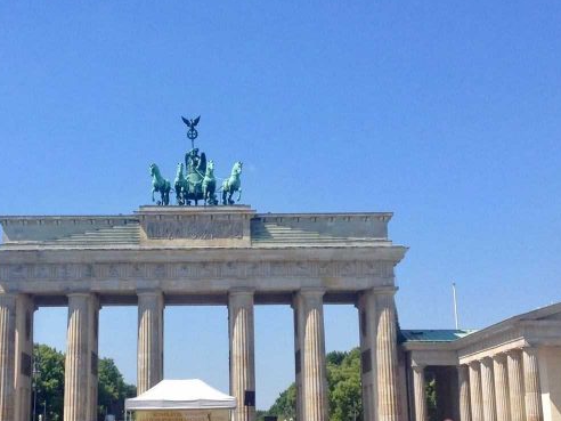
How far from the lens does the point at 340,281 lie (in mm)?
62716

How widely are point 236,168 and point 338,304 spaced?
1263 centimetres

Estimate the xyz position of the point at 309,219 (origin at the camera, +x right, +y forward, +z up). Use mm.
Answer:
(1907, 63334, -616)

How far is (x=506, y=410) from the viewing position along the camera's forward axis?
55.5 metres

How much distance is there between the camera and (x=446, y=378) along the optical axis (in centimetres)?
6862

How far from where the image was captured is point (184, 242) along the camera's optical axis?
62110mm

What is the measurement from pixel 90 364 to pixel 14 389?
17.0ft

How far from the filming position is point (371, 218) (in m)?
63.8

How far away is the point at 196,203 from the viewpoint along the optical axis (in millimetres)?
64815

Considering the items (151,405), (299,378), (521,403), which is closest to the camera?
(151,405)

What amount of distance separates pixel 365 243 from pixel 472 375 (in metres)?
11.0

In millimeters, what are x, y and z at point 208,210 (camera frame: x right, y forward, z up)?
(-4905, 62862, -9)

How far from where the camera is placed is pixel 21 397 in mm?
60598

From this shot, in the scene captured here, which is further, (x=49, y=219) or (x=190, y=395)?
(x=49, y=219)

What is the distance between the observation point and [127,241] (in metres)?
62.1

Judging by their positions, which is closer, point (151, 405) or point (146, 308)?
point (151, 405)

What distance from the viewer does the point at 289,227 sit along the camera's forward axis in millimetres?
63369

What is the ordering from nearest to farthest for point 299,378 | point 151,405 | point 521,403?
point 151,405, point 521,403, point 299,378

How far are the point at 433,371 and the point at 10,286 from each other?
31.4 m

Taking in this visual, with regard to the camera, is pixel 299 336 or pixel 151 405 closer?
pixel 151 405

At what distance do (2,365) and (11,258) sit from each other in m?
7.01

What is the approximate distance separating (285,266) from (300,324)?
13.5 feet

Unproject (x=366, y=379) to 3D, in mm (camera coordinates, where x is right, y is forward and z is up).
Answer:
(5821, 65015, -11546)
